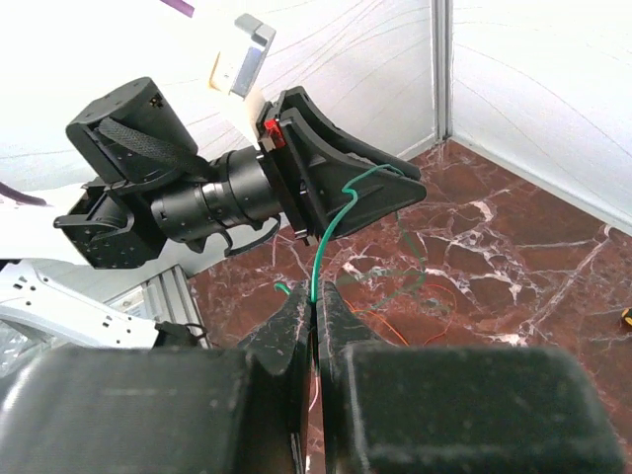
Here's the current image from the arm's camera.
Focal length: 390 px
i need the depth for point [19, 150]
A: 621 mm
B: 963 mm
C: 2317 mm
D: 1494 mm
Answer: A
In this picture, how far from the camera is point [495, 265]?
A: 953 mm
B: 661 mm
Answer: B
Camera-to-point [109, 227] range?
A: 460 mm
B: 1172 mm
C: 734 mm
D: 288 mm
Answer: D
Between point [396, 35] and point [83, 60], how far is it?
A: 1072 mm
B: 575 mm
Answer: B
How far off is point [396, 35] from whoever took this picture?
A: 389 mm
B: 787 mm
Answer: B
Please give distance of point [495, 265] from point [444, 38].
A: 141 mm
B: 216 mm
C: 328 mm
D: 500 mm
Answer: D
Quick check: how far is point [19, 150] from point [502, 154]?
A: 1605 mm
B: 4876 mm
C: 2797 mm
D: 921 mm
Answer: D
